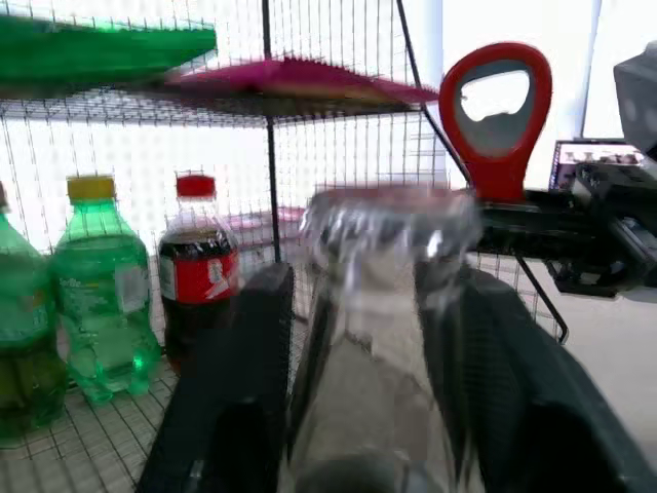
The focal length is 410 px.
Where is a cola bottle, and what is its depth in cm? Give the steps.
Pixel: (199, 279)
Endpoints: (159, 274), (237, 274)
Span in pixels = 237 - 159 = 78 px
Actual span ≈ 6.1 cm
Depth = focal length × actual span / span in pixels = 410 × 6.1 / 78 = 32.1 cm
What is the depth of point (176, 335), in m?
0.338
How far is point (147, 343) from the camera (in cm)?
31.5
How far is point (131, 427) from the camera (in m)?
0.265
